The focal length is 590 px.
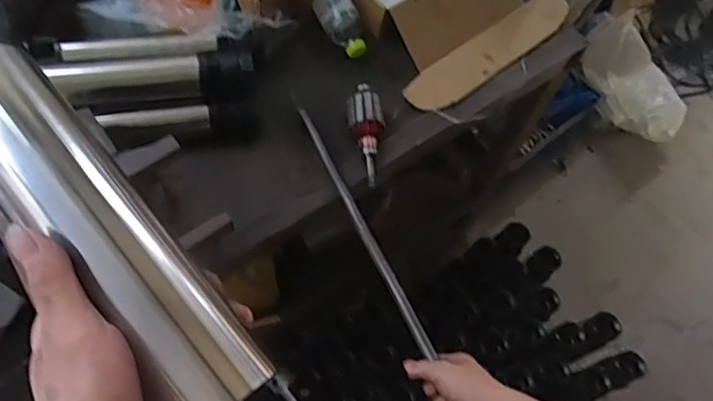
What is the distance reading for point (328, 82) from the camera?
3.033ft

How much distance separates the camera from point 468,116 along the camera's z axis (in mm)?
955

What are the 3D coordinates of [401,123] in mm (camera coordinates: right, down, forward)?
(66, -121, 926)

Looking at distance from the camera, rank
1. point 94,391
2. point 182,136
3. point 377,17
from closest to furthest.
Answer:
point 94,391 → point 182,136 → point 377,17

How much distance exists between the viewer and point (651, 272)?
1.752m

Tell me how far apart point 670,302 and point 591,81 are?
0.674 metres

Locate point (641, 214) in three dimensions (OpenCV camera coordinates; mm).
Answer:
(829, 41, 1830)

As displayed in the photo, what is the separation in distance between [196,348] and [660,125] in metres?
1.757

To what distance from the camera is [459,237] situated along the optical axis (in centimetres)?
152.1

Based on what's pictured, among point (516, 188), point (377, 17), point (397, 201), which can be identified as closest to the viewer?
point (377, 17)

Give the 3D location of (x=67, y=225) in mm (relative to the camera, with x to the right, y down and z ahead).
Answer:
(-149, 13, 287)

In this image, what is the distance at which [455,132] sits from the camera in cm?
147.2

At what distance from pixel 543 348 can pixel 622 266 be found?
0.679m

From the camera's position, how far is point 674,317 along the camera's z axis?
1715 mm

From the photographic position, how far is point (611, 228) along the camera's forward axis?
1.815 meters

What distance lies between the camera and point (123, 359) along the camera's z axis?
0.820 ft

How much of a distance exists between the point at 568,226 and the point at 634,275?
213 millimetres

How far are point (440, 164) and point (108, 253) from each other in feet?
4.095

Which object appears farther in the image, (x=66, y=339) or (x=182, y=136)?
(x=182, y=136)

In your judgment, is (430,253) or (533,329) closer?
(533,329)

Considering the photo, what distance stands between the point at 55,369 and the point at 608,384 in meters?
1.138

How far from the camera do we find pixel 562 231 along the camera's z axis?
5.939 ft
